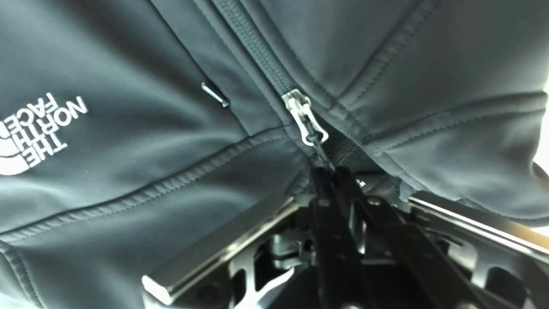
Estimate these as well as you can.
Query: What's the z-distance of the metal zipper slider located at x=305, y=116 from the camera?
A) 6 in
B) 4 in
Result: A
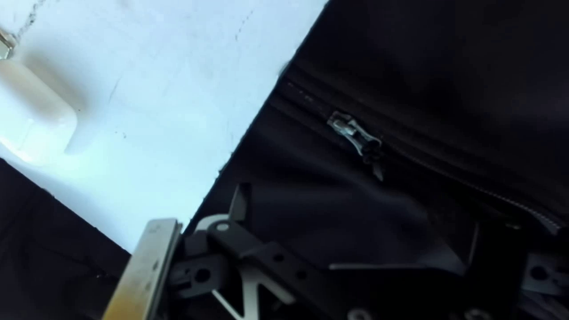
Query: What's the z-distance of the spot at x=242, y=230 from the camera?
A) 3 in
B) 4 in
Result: B
